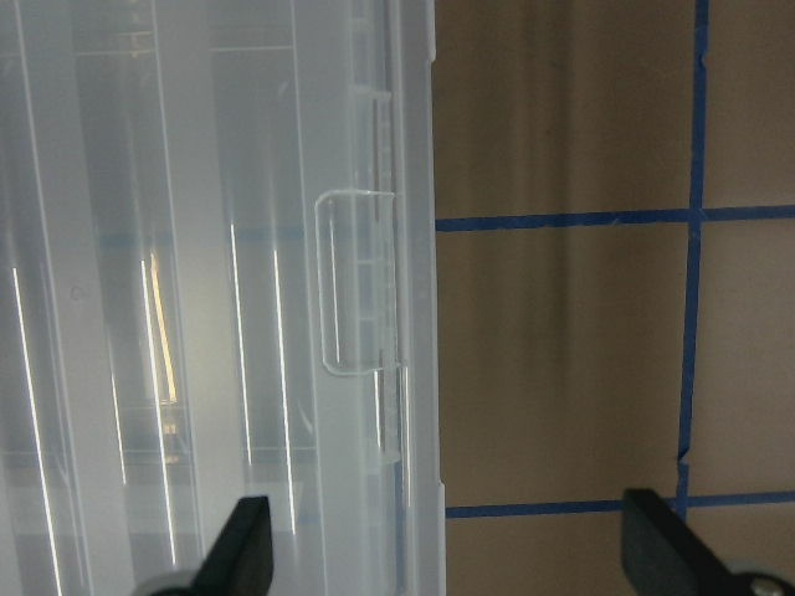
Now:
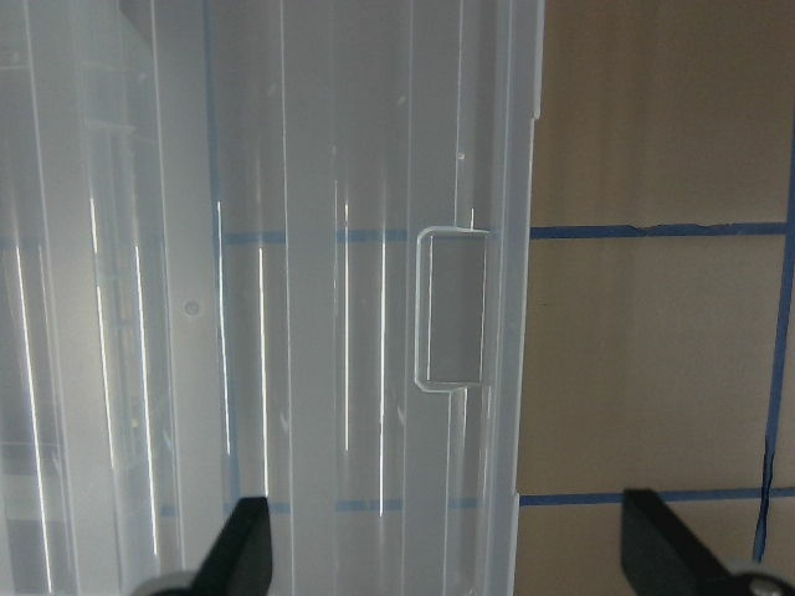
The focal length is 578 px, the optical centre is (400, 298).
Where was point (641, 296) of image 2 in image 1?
out of view
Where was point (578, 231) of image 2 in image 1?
[769, 211]
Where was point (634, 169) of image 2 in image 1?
out of view
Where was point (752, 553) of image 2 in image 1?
out of view
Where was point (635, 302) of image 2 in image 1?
out of view
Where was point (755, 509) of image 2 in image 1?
out of view
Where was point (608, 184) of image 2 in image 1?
out of view
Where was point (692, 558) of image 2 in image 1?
on the gripper
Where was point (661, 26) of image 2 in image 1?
out of view
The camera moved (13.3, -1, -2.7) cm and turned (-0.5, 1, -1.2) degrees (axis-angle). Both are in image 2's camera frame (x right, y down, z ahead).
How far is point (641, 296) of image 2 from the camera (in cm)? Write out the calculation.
Match in image 1: out of view, so can't triangulate
Depth by eye: about 49.0 cm
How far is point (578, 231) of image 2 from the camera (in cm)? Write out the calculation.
Match in image 1: (769, 211)
Lens distortion: small
Corrected for the turn = (769, 211) rotated by (0.5, -1, 1.2) degrees = (757, 214)
Disparity in x = 757 - 578 = 179 px
Pixels from centre = 757 - 400 = 357 px
Depth = (focal length * move right - pixels from centre * move ahead) / disparity = (578 * 13.3 - 357 * (-2.7)) / 179 = (7687.4 - (-963.9)) / 179 = 8651.3 / 179 = 48.3 cm
